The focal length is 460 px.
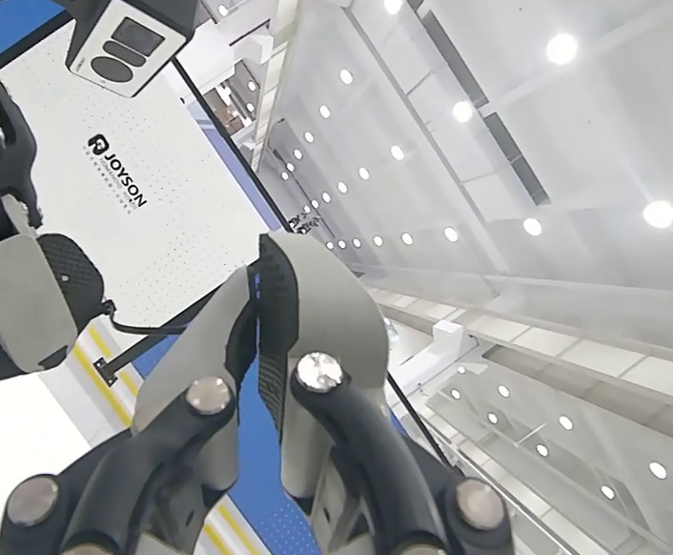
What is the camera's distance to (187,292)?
1874mm

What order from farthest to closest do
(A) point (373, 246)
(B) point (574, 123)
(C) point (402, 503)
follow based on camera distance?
(A) point (373, 246), (B) point (574, 123), (C) point (402, 503)

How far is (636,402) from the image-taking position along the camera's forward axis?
4.692m

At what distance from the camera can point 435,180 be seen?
20.513ft

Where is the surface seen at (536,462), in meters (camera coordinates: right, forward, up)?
(2.349, 6.076, -2.208)

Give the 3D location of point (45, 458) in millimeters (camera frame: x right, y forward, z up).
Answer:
(-294, 456, -185)

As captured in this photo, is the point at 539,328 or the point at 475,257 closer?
the point at 539,328

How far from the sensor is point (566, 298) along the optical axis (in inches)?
218.11

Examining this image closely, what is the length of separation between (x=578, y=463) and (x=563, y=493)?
360 millimetres

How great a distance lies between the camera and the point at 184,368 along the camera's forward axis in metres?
0.093

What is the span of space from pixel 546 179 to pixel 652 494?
3128mm

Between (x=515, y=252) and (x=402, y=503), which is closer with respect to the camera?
(x=402, y=503)

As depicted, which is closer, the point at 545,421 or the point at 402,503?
the point at 402,503

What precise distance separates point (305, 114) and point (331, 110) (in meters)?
0.596

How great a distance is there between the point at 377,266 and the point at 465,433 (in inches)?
124.69

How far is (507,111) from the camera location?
4.722 meters

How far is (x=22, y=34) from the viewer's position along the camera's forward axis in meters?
1.456

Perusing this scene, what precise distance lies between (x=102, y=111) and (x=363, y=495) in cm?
193.0

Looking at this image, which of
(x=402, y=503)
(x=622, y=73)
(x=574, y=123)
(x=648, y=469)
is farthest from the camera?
(x=648, y=469)

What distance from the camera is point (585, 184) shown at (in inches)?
179.82

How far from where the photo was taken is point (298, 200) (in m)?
7.866

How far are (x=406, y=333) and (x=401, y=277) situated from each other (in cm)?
103.1

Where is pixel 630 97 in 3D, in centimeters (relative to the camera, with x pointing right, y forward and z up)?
(225.4, 371.1, 136.7)
